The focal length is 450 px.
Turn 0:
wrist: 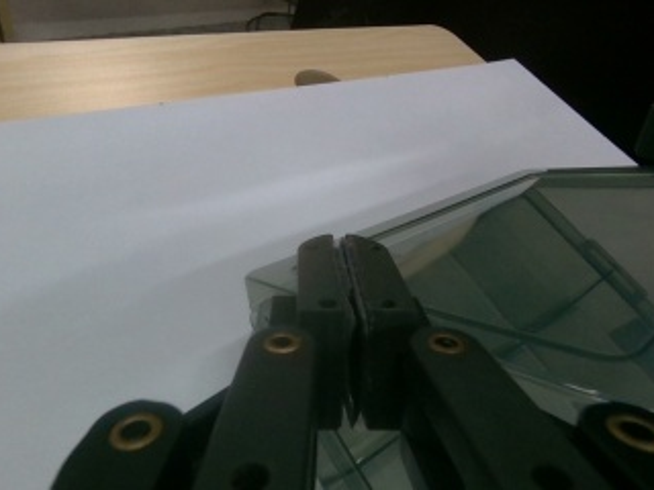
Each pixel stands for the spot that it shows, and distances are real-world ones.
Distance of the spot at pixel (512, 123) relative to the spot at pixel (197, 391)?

0.355 m

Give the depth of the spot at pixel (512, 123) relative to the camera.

0.402 m

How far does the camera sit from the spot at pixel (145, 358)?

0.174 m

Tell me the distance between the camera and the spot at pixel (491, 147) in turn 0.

0.365 m

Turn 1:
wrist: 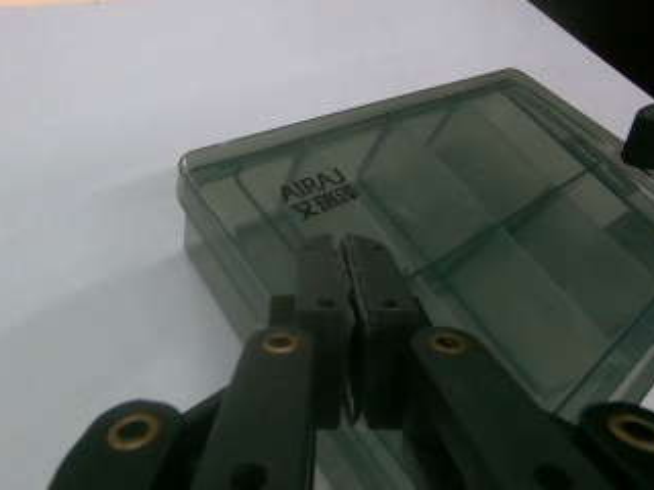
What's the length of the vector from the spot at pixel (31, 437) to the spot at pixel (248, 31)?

0.236 m

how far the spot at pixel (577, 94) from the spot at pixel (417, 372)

0.364 m

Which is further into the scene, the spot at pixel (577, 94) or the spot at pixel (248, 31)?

The spot at pixel (577, 94)

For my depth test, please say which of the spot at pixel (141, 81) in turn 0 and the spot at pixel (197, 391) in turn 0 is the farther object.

The spot at pixel (141, 81) in turn 0

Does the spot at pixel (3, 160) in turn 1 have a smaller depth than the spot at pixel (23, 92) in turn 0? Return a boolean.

True

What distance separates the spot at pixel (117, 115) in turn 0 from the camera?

0.247 m

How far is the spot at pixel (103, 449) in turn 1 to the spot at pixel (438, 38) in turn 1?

0.355 m

